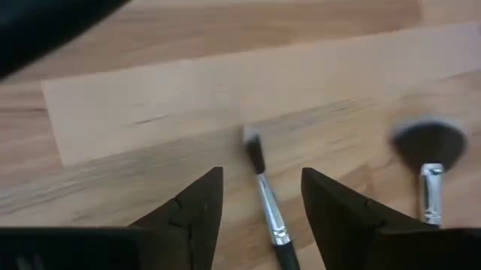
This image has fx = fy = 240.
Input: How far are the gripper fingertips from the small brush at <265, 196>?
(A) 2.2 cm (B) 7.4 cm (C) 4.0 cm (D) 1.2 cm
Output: (C)
